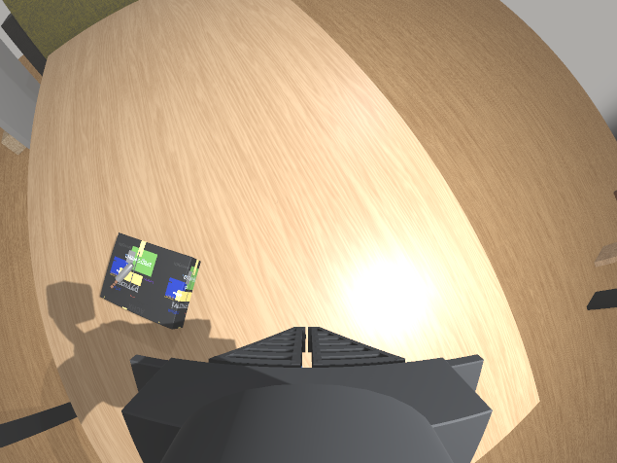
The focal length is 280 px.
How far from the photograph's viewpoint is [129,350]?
282mm

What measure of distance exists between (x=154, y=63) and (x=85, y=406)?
0.601 m

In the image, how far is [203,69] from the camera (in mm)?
402

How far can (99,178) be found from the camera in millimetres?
341

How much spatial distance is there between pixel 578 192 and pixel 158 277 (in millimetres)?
2751

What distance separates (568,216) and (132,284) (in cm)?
247.7

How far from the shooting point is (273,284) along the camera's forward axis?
0.317 meters

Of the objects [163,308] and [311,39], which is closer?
[163,308]

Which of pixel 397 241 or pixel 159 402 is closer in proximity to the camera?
pixel 159 402

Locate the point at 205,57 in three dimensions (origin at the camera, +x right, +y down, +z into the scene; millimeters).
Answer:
(-187, -317, 411)

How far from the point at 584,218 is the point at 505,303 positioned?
2.270 m

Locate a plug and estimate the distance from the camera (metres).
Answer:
(122, 273), 0.267 metres

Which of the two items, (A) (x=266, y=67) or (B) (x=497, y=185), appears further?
(B) (x=497, y=185)

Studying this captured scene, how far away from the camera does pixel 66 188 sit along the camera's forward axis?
0.334 meters

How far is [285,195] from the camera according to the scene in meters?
0.347

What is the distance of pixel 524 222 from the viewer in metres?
1.382

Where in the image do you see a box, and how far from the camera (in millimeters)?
(151, 281), 276 millimeters

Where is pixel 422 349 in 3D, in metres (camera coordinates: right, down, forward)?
(0.143, 0.147, 0.304)

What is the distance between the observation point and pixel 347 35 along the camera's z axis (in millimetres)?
1699
